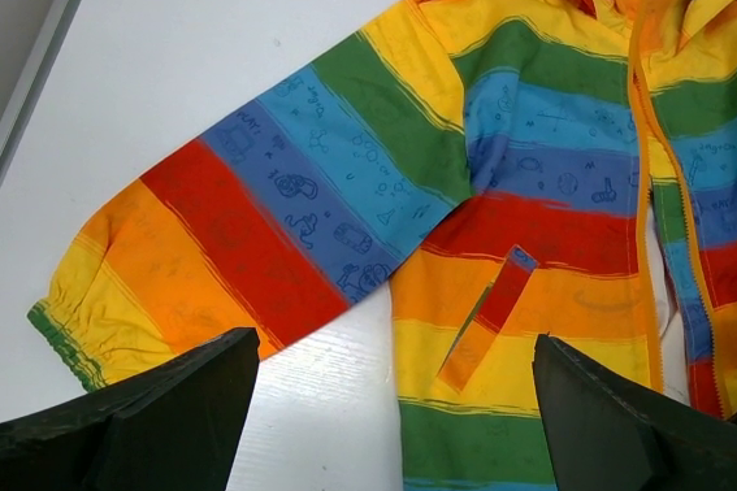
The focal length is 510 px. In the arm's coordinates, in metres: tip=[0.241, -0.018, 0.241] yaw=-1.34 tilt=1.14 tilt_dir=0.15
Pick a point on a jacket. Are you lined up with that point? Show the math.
Jacket: pixel (543, 204)
Spot straight below the gripper: (346, 388)
Offset right in the picture ≈ 0.156 m
Offset up in the picture ≈ 0.153 m
Picture right, in the arm's axes = (cos(yaw), sin(yaw)) = (cos(-1.34), sin(-1.34)) = (0.229, -0.973)
Picture up, in the arm's axes = (-sin(yaw), cos(yaw)) = (0.973, 0.229)
Move = offset right × picture right + offset up × picture up = 0.156 × (0.229, -0.973) + 0.153 × (0.973, 0.229) = (0.185, -0.117) m
Target = tip + move = (0.241, -0.018) + (0.185, -0.117) = (0.426, -0.135) m
Distance to move = √(0.185² + (-0.117)²) = 0.219 m
Lined up (within 0.02 m)? 0.219 ≥ 0.02, so no
